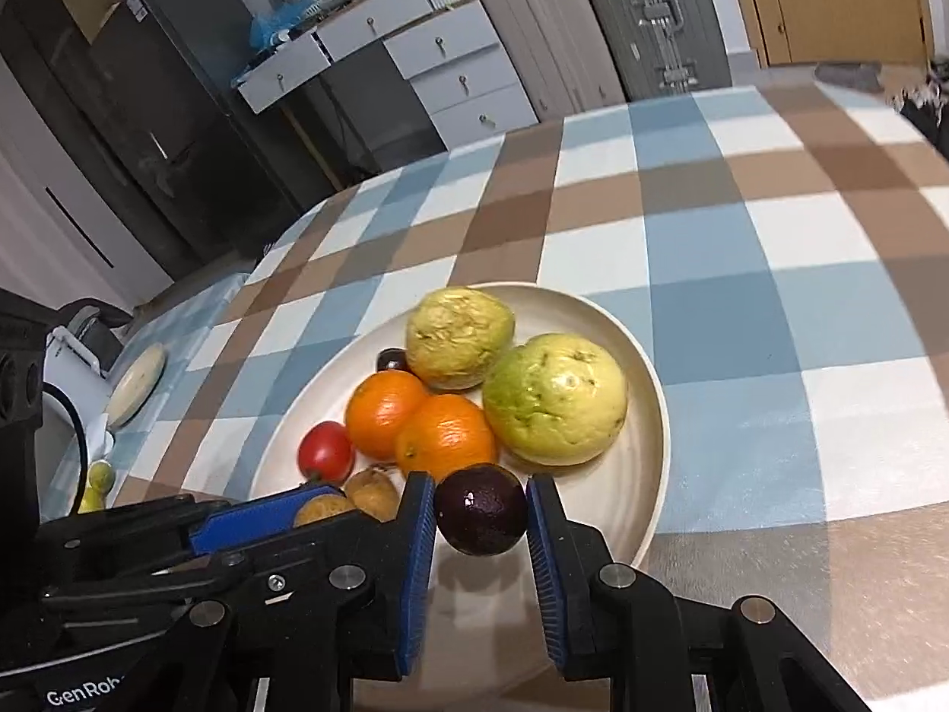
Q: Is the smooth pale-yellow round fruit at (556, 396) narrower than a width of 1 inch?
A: nope
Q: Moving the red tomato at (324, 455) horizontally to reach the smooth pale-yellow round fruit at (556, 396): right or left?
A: right
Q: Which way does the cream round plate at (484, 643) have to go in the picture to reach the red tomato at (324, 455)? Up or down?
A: up
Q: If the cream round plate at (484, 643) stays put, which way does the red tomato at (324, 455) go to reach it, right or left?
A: right
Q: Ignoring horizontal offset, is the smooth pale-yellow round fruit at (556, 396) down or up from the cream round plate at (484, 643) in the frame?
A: up
